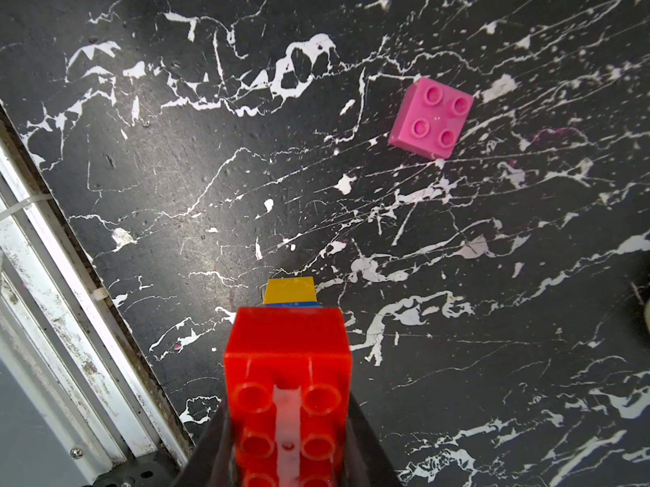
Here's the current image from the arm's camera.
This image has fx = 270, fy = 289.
the loose pink brick at 430,118 z-depth	15 cm
farther one between point 358,318 and the red brick at 287,350	point 358,318
depth of point 66,365	19 cm
point 228,217 z-depth	17 cm
